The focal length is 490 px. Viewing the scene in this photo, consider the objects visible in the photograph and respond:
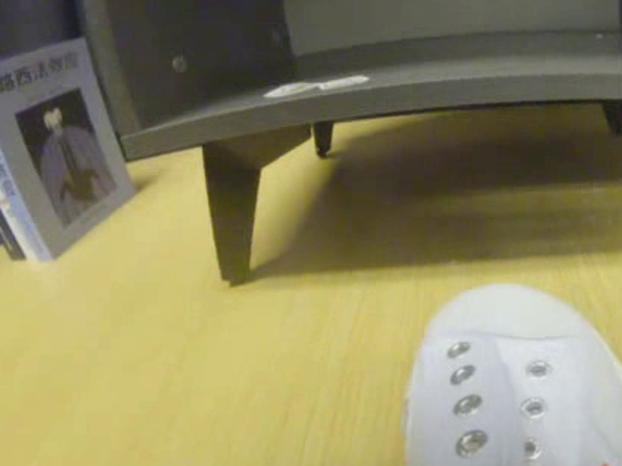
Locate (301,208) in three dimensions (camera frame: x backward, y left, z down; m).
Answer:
(-0.412, 0.009, -0.023)

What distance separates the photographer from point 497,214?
327 mm

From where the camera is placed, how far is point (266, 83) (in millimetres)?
328

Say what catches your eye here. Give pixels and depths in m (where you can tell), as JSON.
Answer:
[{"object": "grey shoe cabinet", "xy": [424, 89], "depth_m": 0.232}, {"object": "white shoe", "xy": [568, 406]}]

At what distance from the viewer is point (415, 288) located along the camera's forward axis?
276mm

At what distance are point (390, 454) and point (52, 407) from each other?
219mm

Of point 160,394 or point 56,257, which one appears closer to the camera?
point 160,394

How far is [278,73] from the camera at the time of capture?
0.37 meters

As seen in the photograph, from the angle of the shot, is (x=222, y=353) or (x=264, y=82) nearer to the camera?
(x=222, y=353)

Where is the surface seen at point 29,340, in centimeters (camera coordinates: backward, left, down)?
(-34.9, 23.6, 8.6)

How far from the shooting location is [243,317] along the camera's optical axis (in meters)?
0.29

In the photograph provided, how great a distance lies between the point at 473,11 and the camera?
437 millimetres

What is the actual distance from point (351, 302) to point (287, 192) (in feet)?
0.65

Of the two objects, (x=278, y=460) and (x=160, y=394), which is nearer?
(x=278, y=460)

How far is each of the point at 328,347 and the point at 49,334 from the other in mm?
243

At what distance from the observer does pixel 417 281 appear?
28.2 cm

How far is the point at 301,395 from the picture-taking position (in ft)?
0.74

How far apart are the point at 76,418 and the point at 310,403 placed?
14.9cm
